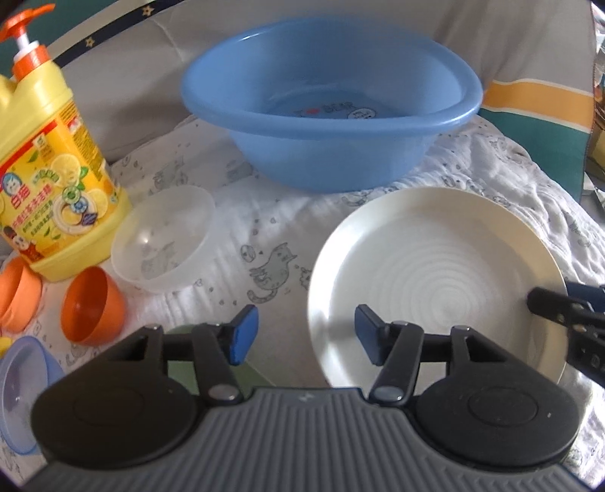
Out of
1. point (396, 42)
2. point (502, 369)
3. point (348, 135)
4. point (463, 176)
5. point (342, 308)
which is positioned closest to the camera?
point (502, 369)

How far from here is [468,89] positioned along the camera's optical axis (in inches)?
7.15

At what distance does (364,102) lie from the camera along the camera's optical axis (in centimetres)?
32.2

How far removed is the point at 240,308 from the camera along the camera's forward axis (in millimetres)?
187

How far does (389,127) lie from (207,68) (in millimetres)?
200

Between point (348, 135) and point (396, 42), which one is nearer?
point (348, 135)

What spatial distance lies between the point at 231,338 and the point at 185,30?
35.5 centimetres

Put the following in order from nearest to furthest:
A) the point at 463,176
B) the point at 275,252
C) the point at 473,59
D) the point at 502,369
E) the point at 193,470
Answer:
the point at 193,470 < the point at 502,369 < the point at 275,252 < the point at 463,176 < the point at 473,59

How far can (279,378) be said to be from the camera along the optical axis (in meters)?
0.156

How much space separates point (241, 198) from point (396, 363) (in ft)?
0.678

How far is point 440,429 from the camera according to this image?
0.044 metres

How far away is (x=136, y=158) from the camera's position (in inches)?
11.15

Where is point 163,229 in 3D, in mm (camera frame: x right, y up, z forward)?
(-129, 13, 235)

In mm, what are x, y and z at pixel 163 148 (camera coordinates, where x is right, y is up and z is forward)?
(-166, 110, 287)

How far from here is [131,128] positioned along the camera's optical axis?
0.285 meters

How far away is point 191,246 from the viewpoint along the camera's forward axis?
0.222 m

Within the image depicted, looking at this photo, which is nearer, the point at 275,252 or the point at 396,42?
the point at 275,252

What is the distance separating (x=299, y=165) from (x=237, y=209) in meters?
0.071

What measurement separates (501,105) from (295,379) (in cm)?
45.6

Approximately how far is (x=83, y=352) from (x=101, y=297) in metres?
0.056

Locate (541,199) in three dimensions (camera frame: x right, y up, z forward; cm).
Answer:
(23.9, 4.4, 20.7)

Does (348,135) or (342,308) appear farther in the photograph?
(342,308)

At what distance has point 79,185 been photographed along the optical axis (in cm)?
17.6
